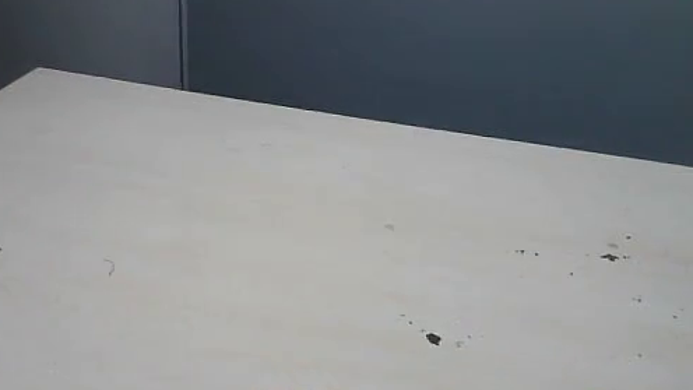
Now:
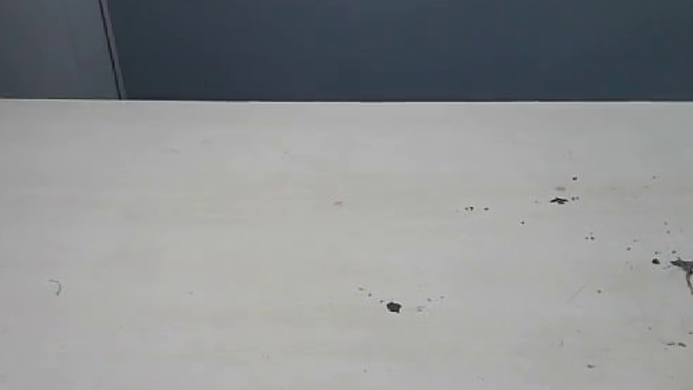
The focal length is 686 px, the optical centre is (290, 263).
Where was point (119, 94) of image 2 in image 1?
[182, 82]
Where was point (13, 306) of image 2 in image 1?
[66, 280]
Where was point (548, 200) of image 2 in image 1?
[599, 255]
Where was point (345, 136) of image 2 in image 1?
[404, 160]
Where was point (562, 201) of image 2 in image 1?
[613, 258]
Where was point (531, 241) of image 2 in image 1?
[577, 294]
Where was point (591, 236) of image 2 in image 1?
[638, 299]
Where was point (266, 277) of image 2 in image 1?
[311, 289]
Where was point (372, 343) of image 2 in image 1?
[408, 371]
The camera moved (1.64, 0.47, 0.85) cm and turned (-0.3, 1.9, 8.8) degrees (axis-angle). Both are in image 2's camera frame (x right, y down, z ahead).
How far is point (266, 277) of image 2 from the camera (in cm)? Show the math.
Same point in image 1: (311, 289)
Lens distortion: small
Corrected for the turn = (311, 289) rotated by (0.3, -1.9, -8.8) degrees = (292, 284)
Shift in x = 292 − 266 = 26 px
Pixels from centre = 292 − 290 = 2 px
Depth = (focal length × move right − pixels from centre × move ahead) / shift = (686 × 1.64 − 2 × 0.85) / 26 = (1125.04 − 1.7) / 26 = 1123.34 / 26 = 43.2 cm
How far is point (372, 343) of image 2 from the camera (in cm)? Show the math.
Same point in image 1: (408, 371)
Lens distortion: small
Corrected for the turn = (408, 371) rotated by (0.3, -1.9, -8.8) degrees = (399, 349)
Shift in x = 399 − 372 = 27 px
Pixels from centre = 399 − 290 = 109 px
Depth = (focal length × move right − pixels from centre × move ahead) / shift = (686 × 1.64 − 109 × 0.85) / 27 = (1125.04 − 92.65) / 27 = 1032.39 / 27 = 38.2 cm
